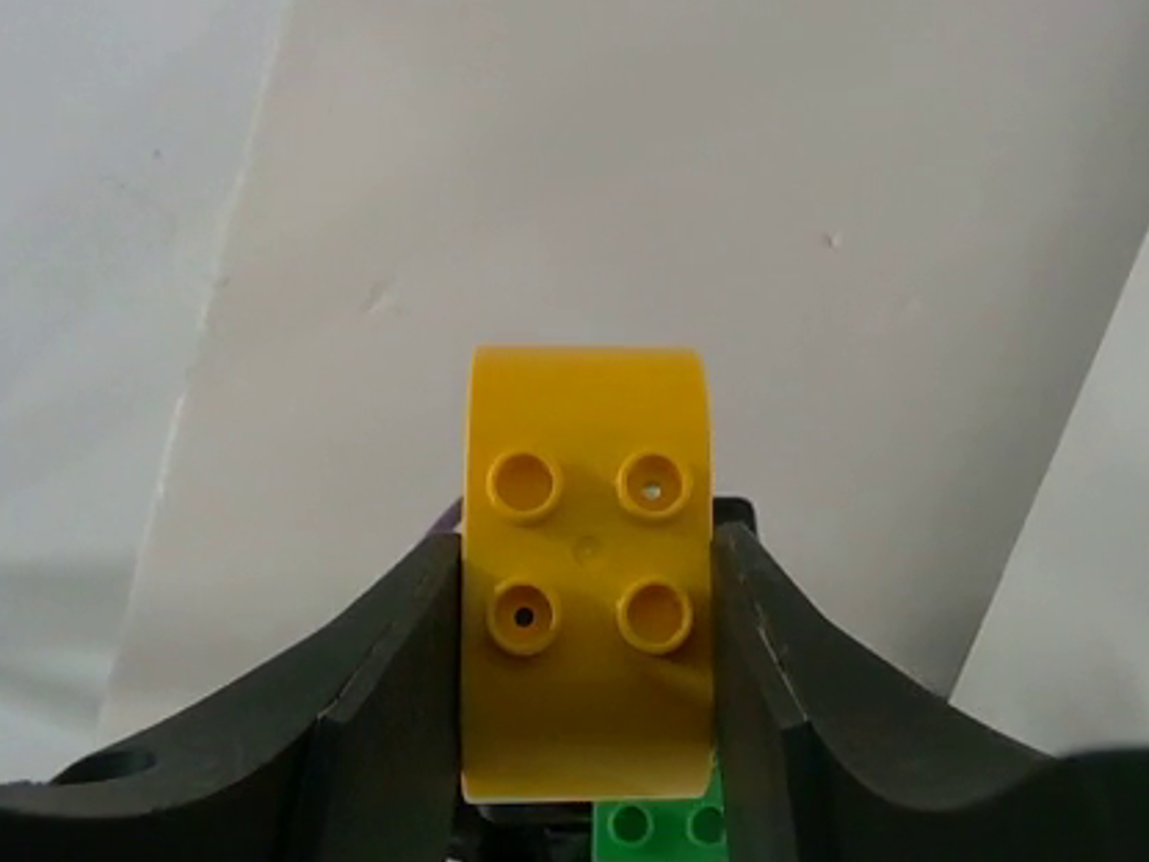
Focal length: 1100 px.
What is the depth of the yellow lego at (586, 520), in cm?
14.4
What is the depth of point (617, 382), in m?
0.145
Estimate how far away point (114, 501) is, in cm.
83.0
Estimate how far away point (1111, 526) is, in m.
0.562
